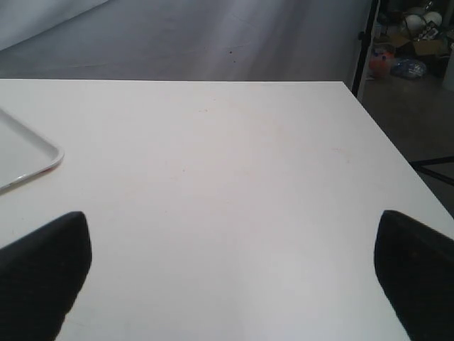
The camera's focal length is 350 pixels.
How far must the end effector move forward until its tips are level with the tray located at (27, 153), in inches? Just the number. 13.4
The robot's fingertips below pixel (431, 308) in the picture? no
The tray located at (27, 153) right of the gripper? no
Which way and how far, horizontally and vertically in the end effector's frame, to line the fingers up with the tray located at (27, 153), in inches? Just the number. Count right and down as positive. (-10.3, 3.4)
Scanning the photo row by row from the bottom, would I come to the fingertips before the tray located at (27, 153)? yes
